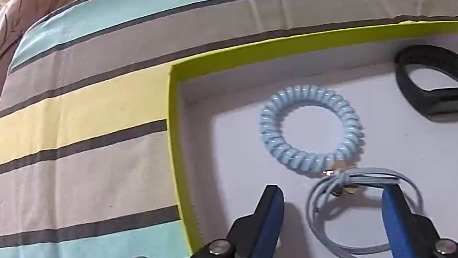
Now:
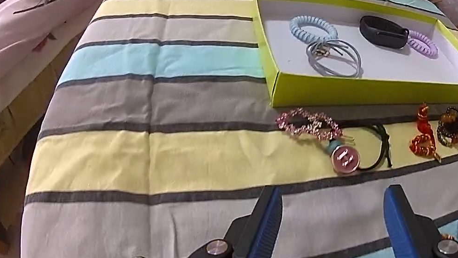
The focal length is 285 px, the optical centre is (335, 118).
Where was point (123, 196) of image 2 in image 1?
out of view
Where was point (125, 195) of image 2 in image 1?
out of view
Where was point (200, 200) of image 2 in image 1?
out of view
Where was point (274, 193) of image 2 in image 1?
on the gripper
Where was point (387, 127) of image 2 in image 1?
out of view
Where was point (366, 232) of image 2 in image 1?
out of view
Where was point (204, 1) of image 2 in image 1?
[107, 91]
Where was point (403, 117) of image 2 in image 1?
out of view
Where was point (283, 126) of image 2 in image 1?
out of view
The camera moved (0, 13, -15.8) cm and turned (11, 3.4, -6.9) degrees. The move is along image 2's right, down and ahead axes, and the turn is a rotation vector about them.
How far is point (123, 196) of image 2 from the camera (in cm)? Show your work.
Same point in image 1: out of view, so can't triangulate
Depth ≈ 13.1 cm
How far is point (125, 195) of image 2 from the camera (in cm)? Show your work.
Same point in image 1: out of view, so can't triangulate
Depth ≈ 13.2 cm
